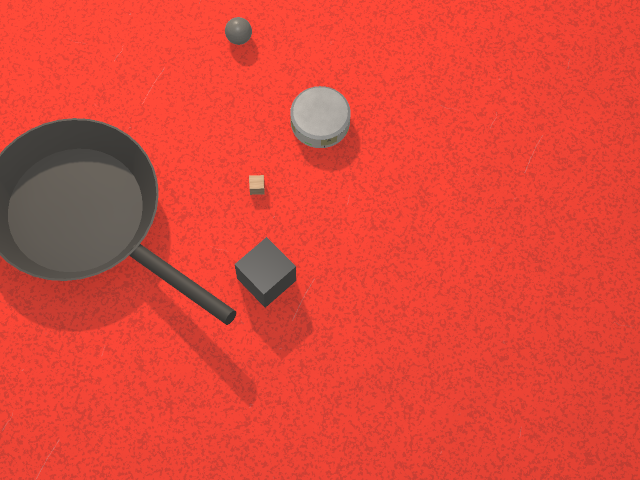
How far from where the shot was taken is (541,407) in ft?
4.79

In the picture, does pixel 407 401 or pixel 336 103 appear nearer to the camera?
pixel 407 401

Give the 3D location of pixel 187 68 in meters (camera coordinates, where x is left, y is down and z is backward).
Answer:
(0.194, -0.251, -1.638)

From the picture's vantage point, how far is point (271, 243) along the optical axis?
1478 mm

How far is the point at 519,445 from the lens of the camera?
4.728 feet

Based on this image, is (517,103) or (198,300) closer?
(198,300)

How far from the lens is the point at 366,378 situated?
4.827 feet

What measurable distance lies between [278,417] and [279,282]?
0.17 meters

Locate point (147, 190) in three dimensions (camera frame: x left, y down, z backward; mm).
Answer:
(238, -68, -1543)

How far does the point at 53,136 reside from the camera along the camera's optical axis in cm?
156.5

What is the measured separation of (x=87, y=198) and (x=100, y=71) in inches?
8.04

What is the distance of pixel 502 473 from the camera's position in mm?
1428

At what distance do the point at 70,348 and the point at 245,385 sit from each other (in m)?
0.24

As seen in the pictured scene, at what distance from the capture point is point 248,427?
1.45m

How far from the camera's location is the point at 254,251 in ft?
4.83

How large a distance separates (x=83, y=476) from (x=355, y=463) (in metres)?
0.35

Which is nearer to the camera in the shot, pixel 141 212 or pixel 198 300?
pixel 198 300

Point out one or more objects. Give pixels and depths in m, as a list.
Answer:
- can [320, 117]: 1.572 m
- pan [83, 206]: 1.552 m
